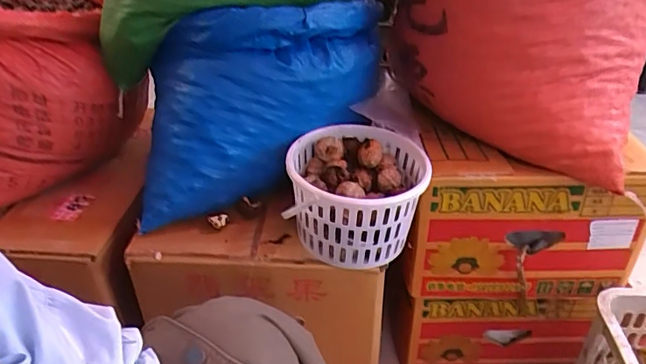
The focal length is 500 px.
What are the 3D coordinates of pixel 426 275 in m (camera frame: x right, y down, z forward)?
(0.152, 0.136, 0.733)

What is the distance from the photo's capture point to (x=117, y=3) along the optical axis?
1.977 ft

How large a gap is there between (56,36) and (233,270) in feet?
1.223

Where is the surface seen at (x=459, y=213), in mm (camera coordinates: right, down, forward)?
(180, 42, 663)

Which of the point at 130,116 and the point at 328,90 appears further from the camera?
the point at 130,116

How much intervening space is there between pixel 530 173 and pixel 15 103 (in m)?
0.660

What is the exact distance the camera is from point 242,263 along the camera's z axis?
0.631 meters

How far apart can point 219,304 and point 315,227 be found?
0.669 feet

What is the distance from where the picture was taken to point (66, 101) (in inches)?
26.02

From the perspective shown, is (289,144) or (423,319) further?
(423,319)

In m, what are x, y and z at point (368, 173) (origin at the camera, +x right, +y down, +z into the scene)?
(0.058, -0.011, 0.640)

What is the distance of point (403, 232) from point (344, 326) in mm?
175

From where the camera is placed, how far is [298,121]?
0.640 metres

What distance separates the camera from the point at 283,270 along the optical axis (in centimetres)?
63.5

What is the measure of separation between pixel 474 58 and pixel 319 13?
0.193m

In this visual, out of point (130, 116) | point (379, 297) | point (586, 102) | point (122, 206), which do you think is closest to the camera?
point (586, 102)

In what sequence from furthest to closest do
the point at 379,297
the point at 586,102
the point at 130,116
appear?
the point at 130,116
the point at 379,297
the point at 586,102

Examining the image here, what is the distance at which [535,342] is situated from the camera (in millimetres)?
818

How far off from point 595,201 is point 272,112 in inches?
16.82

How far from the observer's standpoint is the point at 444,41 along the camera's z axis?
62.3cm

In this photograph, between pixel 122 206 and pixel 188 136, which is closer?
pixel 188 136

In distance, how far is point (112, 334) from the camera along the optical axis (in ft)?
0.973

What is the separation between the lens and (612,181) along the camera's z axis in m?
0.585
